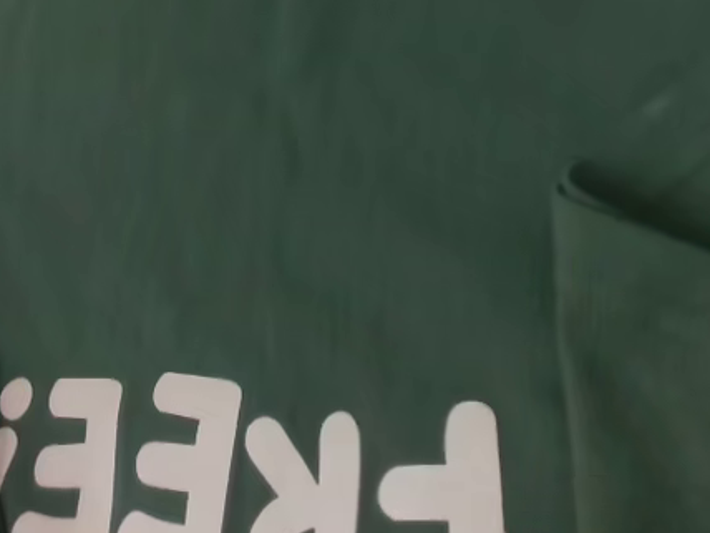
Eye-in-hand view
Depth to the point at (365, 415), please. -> 25.4 cm
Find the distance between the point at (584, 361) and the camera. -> 22.6 cm
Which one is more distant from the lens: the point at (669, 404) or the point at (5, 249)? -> the point at (5, 249)
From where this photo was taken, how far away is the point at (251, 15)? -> 31.3 cm
